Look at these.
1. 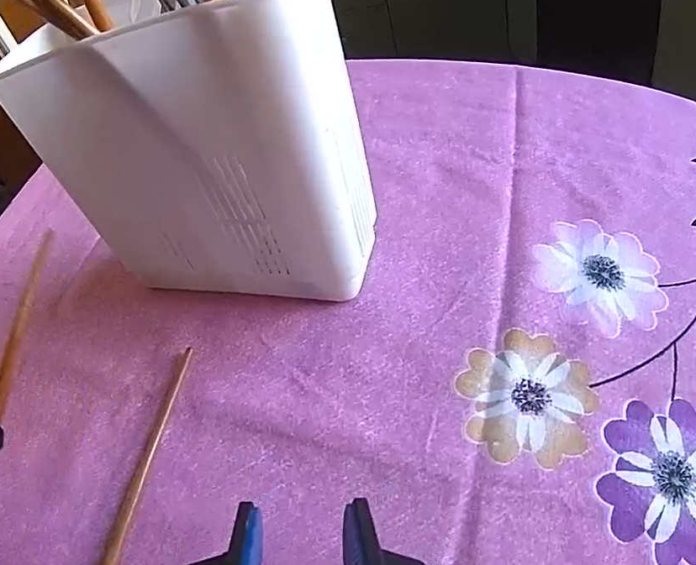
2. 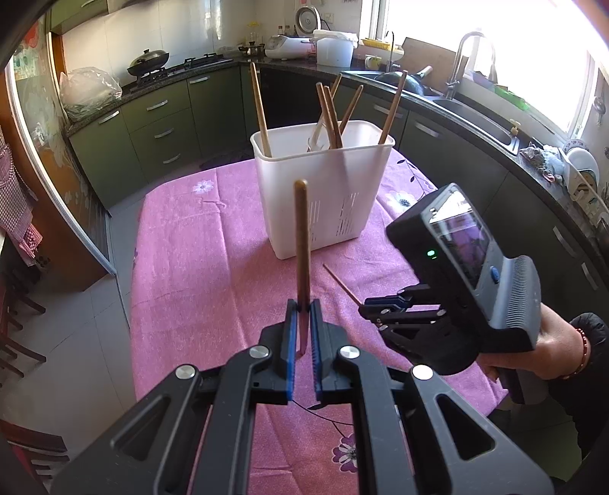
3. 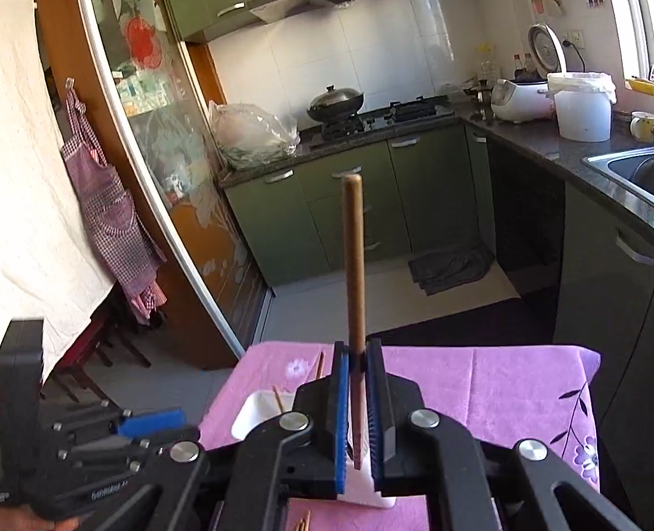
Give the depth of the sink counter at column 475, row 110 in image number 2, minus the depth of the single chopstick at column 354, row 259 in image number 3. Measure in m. 0.620 metres.
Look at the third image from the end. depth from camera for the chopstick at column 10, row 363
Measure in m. 0.275 metres.
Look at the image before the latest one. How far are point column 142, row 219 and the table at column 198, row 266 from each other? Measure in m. 0.179 metres.
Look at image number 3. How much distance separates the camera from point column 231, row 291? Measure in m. 1.656 metres.
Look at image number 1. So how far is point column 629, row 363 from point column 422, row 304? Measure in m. 0.102 metres.
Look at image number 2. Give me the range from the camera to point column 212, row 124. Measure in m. 1.466 metres.
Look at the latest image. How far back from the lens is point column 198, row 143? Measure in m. 1.638 metres.
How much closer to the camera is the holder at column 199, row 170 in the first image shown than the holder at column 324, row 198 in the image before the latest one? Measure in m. 0.048 metres.
